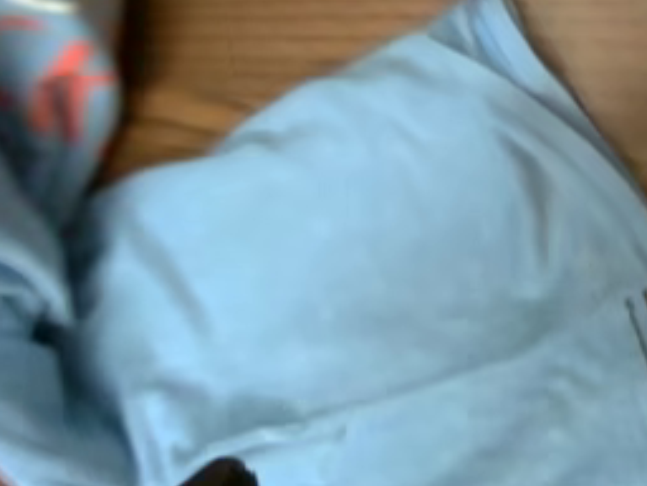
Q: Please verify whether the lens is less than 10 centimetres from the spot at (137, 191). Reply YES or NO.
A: NO
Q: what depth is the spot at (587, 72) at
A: approximately 27.0 centimetres
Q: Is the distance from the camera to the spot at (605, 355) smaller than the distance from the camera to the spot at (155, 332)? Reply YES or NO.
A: YES
